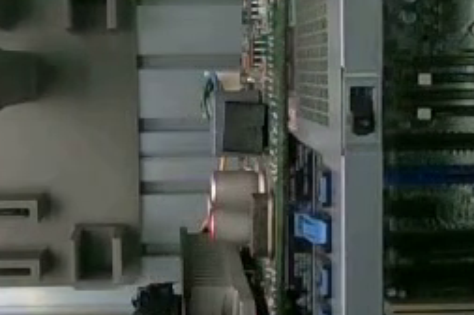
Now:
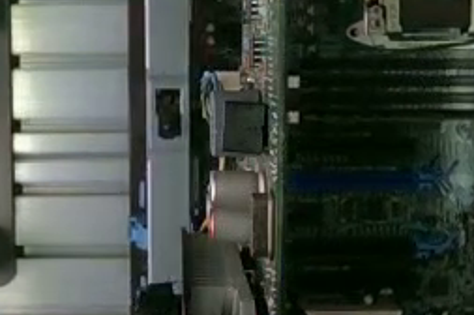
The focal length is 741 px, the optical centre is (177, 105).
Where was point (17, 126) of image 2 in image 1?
[144, 125]
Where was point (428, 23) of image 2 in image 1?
out of view
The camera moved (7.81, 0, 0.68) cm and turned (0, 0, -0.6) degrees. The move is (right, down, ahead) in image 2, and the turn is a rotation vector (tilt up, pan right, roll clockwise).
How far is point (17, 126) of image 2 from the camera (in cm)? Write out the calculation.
Same point in image 1: (144, 125)
Lens distortion: small
With the camera's turn undone = (144, 125) rotated by (0, 0, 0.6) degrees = (144, 125)
Shift in x = 144 - 17 = 127 px
Pixels from centre = 144 - 177 = -33 px
Depth = (focal length * move right - pixels from centre * move ahead) / shift = (741 * 7.81 - (-33) * 0.68) / 127 = (5787.21 - (-22.44)) / 127 = 5809.65 / 127 = 45.7 cm
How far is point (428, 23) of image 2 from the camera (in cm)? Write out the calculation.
Same point in image 1: out of view, so can't triangulate
Depth: about 43.6 cm
